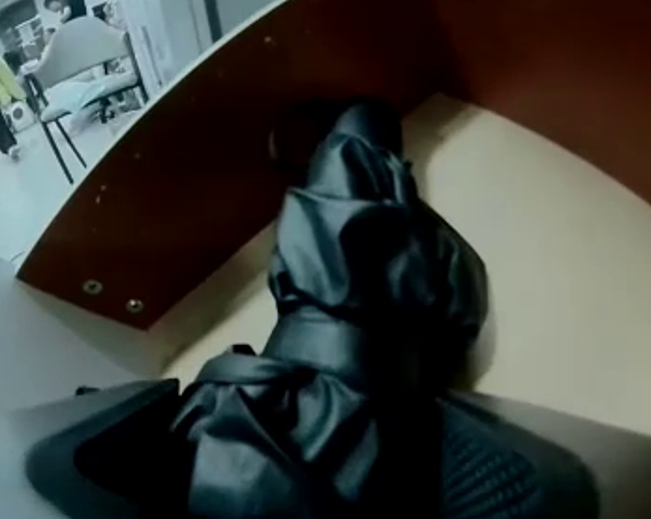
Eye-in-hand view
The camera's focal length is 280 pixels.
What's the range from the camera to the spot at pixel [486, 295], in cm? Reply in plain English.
Relative to the camera, the spot at pixel [486, 295] sits at a depth of 10.6 cm.
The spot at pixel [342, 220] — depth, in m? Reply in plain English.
Along the camera's viewing axis, the spot at pixel [342, 220] is 0.092 m out.
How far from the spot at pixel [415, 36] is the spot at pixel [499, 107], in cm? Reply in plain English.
The Euclidean distance from the spot at pixel [499, 107] to the spot at pixel [415, 36] measures 6.3 cm.
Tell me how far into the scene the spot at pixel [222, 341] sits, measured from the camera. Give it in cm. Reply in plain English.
Seen from the camera, the spot at pixel [222, 341] lies at a depth of 15.1 cm.
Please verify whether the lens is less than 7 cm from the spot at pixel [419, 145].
Nope
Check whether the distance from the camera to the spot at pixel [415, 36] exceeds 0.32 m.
Nope
